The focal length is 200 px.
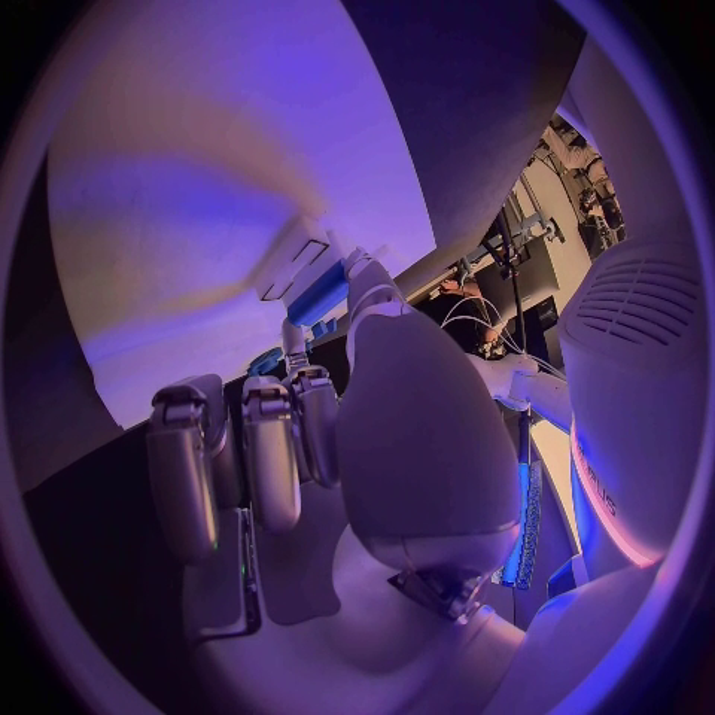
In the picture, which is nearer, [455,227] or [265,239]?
[265,239]

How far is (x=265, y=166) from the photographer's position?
0.060m

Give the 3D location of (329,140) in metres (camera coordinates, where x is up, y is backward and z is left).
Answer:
(0.071, -0.064, 0.009)

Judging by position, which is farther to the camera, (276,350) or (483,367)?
(483,367)

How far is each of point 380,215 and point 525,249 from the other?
1.485 m

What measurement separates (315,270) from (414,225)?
12.1 cm

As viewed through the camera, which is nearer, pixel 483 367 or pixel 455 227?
pixel 455 227

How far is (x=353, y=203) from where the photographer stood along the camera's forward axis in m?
0.110

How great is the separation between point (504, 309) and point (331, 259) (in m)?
1.490

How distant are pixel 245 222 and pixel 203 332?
0.326 ft

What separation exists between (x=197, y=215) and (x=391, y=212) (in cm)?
13.1

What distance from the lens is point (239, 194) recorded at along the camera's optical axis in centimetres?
6.3

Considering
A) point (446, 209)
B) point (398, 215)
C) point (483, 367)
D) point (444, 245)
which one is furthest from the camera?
point (483, 367)

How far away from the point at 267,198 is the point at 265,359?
272mm

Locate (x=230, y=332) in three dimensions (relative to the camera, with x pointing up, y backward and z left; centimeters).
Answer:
(1.8, -17.1, 11.8)

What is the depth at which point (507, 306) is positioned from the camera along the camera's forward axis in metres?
1.124

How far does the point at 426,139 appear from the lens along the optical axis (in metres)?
0.083

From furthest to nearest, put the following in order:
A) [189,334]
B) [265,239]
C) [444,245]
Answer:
[444,245]
[189,334]
[265,239]

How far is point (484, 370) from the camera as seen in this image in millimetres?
410

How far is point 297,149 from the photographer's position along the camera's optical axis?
0.061 metres

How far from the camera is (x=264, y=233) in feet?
0.303

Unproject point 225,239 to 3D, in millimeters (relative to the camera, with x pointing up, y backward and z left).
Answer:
(45, -78, 61)

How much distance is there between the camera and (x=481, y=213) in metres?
0.257
